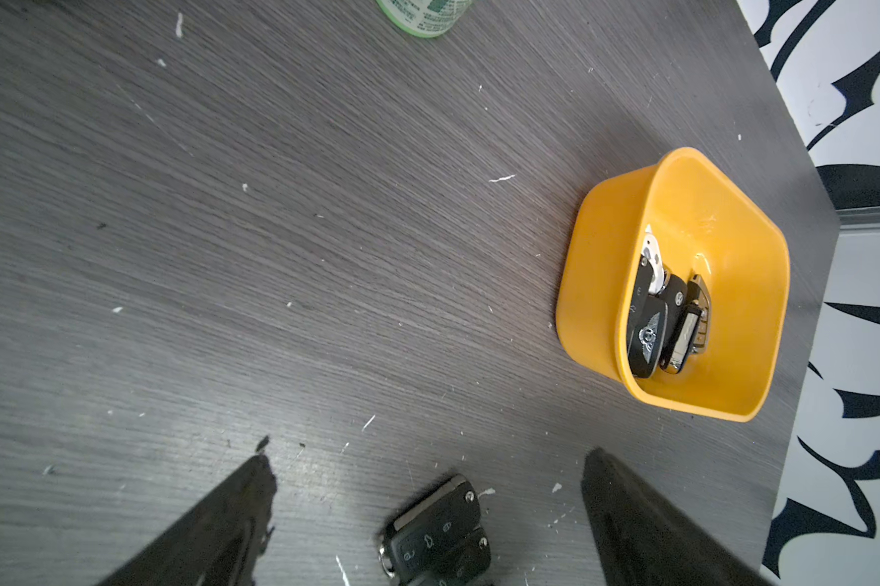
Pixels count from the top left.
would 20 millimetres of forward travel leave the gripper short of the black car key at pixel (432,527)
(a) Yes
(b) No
a
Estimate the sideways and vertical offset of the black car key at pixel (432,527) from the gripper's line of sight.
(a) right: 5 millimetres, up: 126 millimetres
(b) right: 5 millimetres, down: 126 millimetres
b
